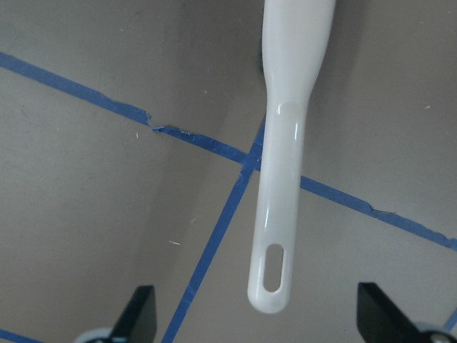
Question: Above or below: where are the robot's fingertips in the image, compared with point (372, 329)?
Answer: Above.

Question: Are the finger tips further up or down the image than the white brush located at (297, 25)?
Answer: Down.

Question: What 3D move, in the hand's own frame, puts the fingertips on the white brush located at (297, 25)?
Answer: Right by 2.5 centimetres, then up by 13.7 centimetres, then forward by 3.3 centimetres.

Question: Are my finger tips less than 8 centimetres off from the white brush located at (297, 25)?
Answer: No.

